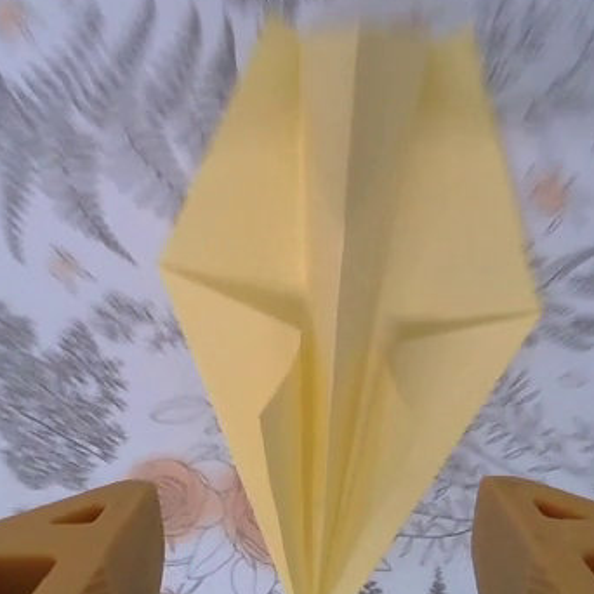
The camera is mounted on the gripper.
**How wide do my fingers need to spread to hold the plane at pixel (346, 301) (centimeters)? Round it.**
Around 11cm.

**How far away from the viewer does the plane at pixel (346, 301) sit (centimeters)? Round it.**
Around 21cm.

